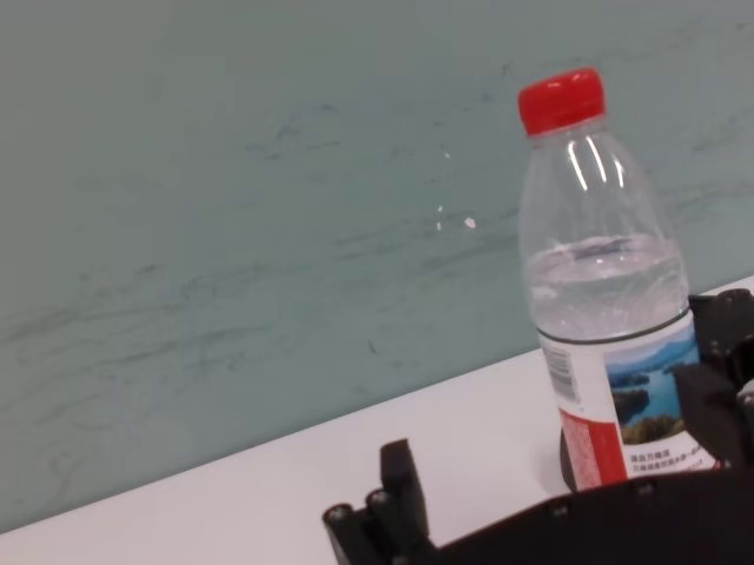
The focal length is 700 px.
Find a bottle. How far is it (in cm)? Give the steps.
Position in the image: (603, 270)
Opposite edges: (527, 291), (681, 261)
Size in the image = √((681 − 527)² + (291 − 261)²) = 157 px
Real size ≈ 6.1 cm
Distance from the camera = focal length × real size / size in the image = 700 × 6.1 / 157 = 27.2 cm
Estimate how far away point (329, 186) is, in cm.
54.7
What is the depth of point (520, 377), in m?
0.57
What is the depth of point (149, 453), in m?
0.56
